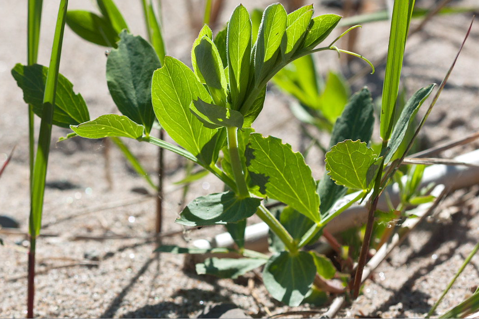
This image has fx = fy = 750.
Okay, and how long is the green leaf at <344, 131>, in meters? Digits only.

0.047

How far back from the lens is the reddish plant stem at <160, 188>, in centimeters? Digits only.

30.5

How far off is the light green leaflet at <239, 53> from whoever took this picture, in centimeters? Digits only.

21.5

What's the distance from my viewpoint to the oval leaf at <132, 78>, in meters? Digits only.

0.255

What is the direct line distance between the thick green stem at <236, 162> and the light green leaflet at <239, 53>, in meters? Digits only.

0.036

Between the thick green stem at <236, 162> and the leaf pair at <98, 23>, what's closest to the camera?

thick green stem

